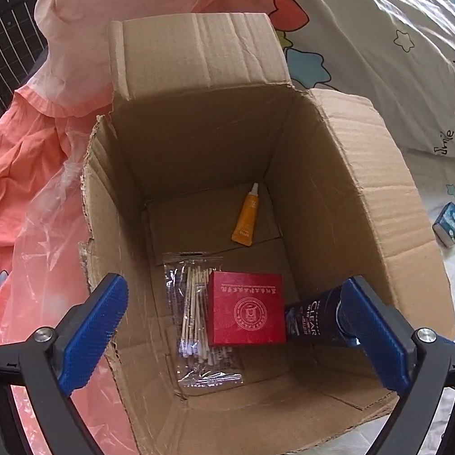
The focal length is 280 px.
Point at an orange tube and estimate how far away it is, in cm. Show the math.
Location: (245, 221)
Edges: (240, 244), (251, 187)
Span in the image = sqrt((251 - 240)**2 + (244 - 187)**2) = 58 px
Physical span ~ 6.9 cm
Depth = focal length * physical span / span in the image = 280 * 6.9 / 58 = 33.3 cm
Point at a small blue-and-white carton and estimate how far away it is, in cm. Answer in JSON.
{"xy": [449, 223], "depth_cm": 32.9}
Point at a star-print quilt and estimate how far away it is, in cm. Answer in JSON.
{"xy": [403, 40], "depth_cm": 26.4}
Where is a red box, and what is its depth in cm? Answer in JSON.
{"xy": [247, 309], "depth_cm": 23.7}
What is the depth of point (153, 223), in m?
0.31
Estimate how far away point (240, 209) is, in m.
0.33
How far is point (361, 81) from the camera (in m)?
0.31
